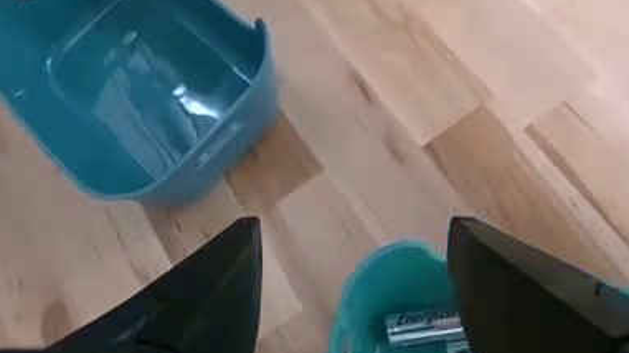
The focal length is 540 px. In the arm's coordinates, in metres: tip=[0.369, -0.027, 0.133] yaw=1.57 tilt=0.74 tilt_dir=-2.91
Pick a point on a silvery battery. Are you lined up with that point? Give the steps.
Silvery battery: at (421, 327)
Spot straight below the gripper: (397, 288)
Offset right in the picture ≈ 0.008 m
Offset up in the picture ≈ -0.014 m
Picture right, in the arm's axes = (cos(yaw), sin(yaw)) = (cos(1.57), sin(1.57)) = (0.001, 1.000)
Picture up, in the arm's axes = (-sin(yaw), cos(yaw)) = (-1.000, 0.001)
Move = offset right * picture right + offset up * picture up = 0.008 * (0.001, 1.000) + (-0.014) * (-1.000, 0.001) = (0.014, 0.008) m
Goal = tip + move = (0.369, -0.027) + (0.014, 0.008) = (0.383, -0.019) m
Length of the move = sqrt(0.014^2 + 0.008^2) = 0.016 m
Lined up (within 0.02 m)? 0.016 < 0.02, so yes
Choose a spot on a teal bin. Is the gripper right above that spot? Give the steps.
Teal bin: at (124, 65)
Spot straight below the gripper: (397, 288)
Offset right in the picture ≈ -0.147 m
Offset up in the picture ≈ 0.127 m
Picture right, in the arm's axes = (cos(yaw), sin(yaw)) = (cos(1.57), sin(1.57)) = (0.001, 1.000)
Picture up, in the arm's axes = (-sin(yaw), cos(yaw)) = (-1.000, 0.001)
Move = offset right * picture right + offset up * picture up = -0.147 * (0.001, 1.000) + 0.127 * (-1.000, 0.001) = (-0.127, -0.147) m
Goal = tip + move = (0.369, -0.027) + (-0.127, -0.147) = (0.242, -0.174) m
Length of the move = sqrt((-0.127)^2 + (-0.147)^2) = 0.194 m
Lined up (within 0.02 m)? 0.194 >= 0.02, so no
